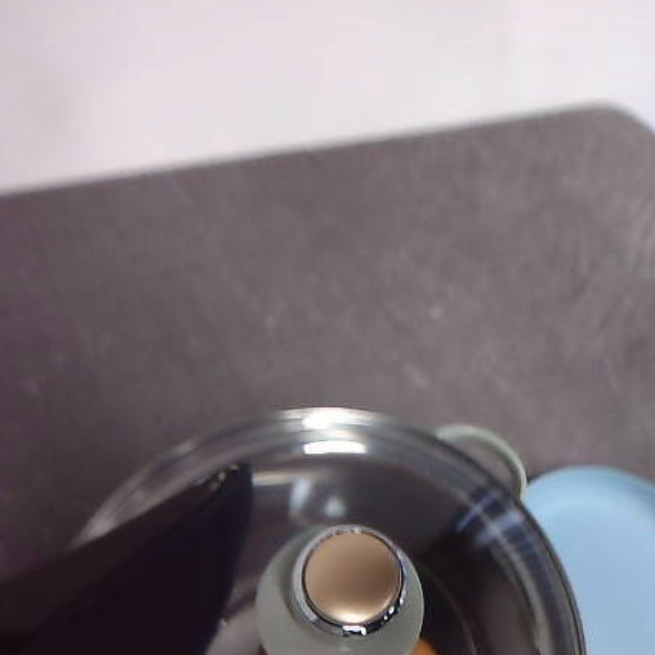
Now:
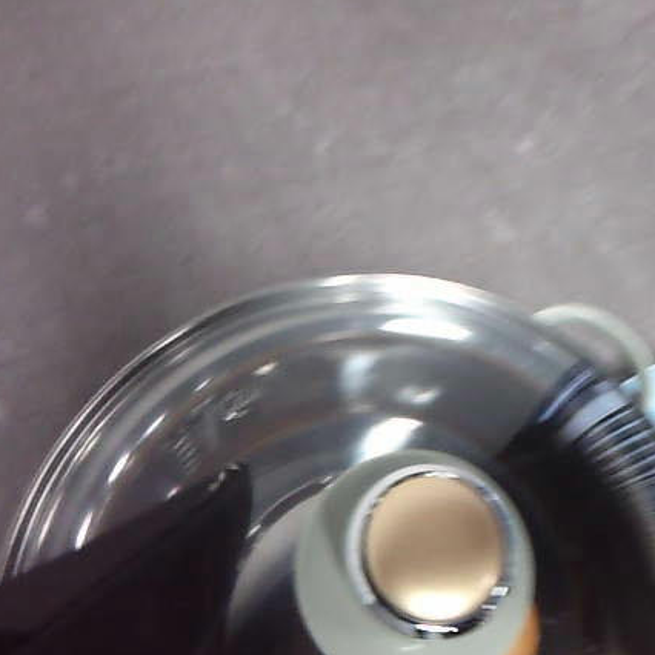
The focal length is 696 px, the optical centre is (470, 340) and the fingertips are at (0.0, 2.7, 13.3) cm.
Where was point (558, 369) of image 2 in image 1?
[454, 471]
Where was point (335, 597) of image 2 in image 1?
[286, 625]
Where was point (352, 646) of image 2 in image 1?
out of view
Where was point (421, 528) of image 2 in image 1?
[345, 565]
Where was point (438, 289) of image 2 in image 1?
[362, 419]
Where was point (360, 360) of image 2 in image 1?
[301, 478]
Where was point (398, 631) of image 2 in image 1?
[333, 635]
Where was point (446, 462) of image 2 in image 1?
[362, 526]
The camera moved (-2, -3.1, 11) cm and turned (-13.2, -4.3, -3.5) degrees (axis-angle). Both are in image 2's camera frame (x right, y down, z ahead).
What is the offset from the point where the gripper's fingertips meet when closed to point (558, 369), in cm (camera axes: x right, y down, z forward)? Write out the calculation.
Same point in image 1: (454, 471)
Lens distortion: small
With the camera's turn undone = (454, 471) rotated by (13.2, 4.3, 3.5) degrees = (503, 310)
Disparity in y = 310 - 369 = -59 px
Pixels from centre = 310 - 340 = -30 px
Depth = (focal length * move down - pixels from centre * move ahead) / disparity = (696 * (-3.1) - (-30) * 11) / (-59) = (-2157.6 - (-330)) / (-59) = -1827.6 / (-59) = 31.0 cm
Right of the camera = (x - centre x) * depth / focal length = (558 - 470) * 31.0 / 696 = 3.9 cm
Down from the camera = (y - centre y) * depth / focal length = (369 - 340) * 31.0 / 696 = 1.3 cm
From the fingertips = (right, down, depth) - fingertips = (3.9, 1.3, 31.0) - (0.0, 2.7, 13.3) = (3.9, -1.4, 17.7) cm
Between the fingers? no
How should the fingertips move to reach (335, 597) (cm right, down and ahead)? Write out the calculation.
Same point in image 1: (286, 625)
Lens distortion: small
With the camera's turn undone = (286, 625) rotated by (13.2, 4.3, 3.5) degrees = (339, 439)
Disparity in y = 439 - 597 = -158 px
Pixels from centre = 439 - 340 = 99 px
Depth = (focal length * move down - pixels from centre * move ahead) / disparity = (696 * (-3.1) - 99 * 11) / (-158) = (-2157.6 - 1089) / (-158) = -3246.6 / (-158) = 20.5 cm
Right of the camera = (x - centre x) * depth / focal length = (335 - 470) * 20.5 / 696 = -4.0 cm
Down from the camera = (y - centre y) * depth / focal length = (597 - 340) * 20.5 / 696 = 7.6 cm
From the fingertips = (right, down, depth) - fingertips = (-4.0, 7.6, 20.5) - (0.0, 2.7, 13.3) = (-4.0, 4.9, 7.2) cm
Between the fingers? no
